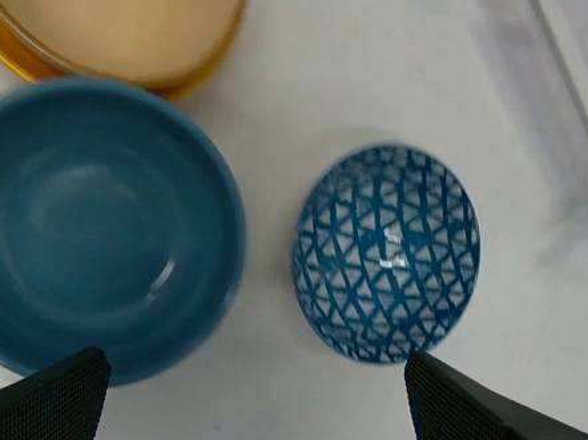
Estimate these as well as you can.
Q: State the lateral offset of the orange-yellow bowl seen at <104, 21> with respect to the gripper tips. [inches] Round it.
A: 3 inches to the left
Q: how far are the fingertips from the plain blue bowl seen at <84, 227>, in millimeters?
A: 121 millimeters
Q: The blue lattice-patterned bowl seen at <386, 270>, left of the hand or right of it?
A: right
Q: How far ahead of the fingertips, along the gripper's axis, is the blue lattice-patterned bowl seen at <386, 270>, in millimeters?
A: 136 millimeters
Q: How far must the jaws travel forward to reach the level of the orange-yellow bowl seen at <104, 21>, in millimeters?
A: 173 millimeters
